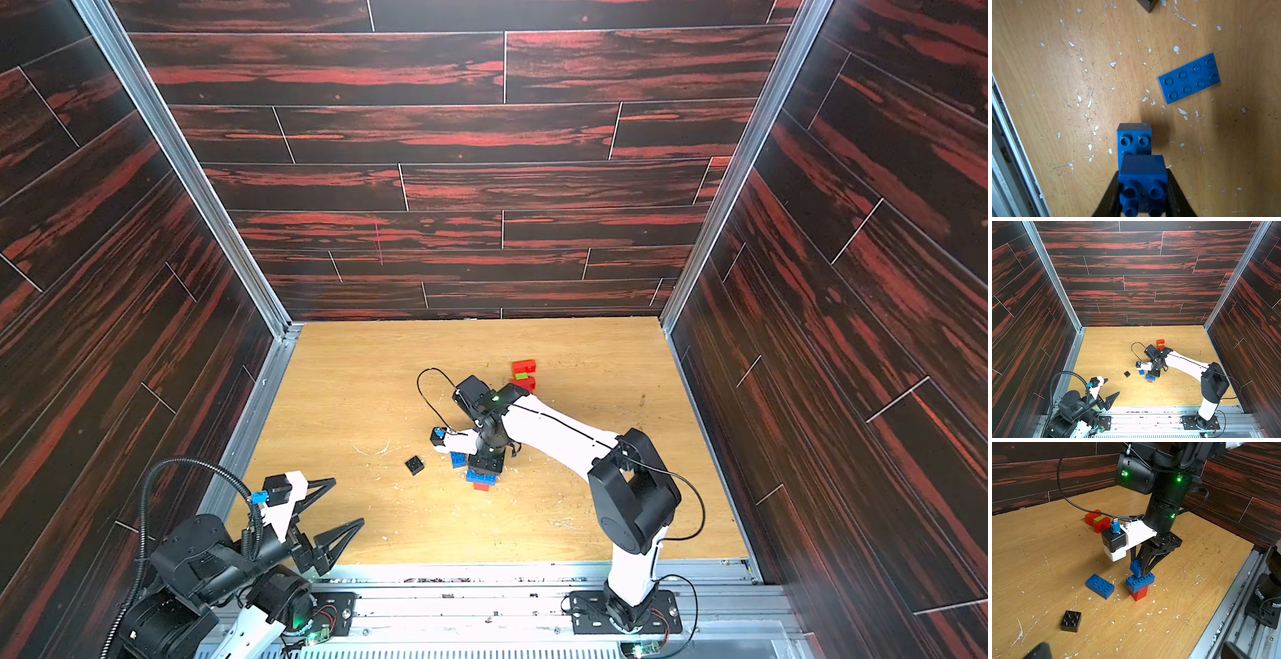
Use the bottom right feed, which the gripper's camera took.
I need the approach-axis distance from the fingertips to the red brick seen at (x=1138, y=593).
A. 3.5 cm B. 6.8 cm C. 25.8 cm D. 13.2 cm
C. 25.8 cm
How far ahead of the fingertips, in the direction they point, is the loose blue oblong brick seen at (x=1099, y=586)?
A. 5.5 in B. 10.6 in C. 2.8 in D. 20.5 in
B. 10.6 in
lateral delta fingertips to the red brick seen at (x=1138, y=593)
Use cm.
Right 1.7 cm
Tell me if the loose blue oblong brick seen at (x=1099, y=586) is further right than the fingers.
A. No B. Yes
A. No
